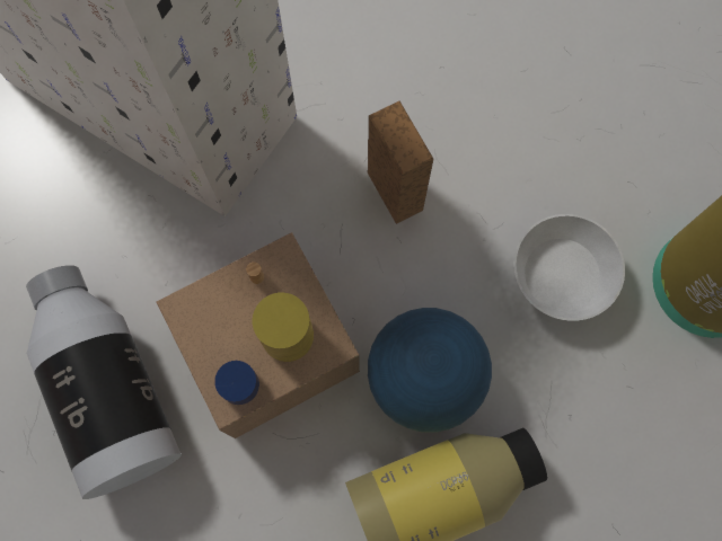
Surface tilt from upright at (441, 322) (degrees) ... 50
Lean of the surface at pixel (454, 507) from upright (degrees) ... 69
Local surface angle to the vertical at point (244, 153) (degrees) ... 0
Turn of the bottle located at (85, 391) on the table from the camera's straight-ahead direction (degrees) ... 26
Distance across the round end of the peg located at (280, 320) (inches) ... 1
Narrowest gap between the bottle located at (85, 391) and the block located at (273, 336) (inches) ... 1
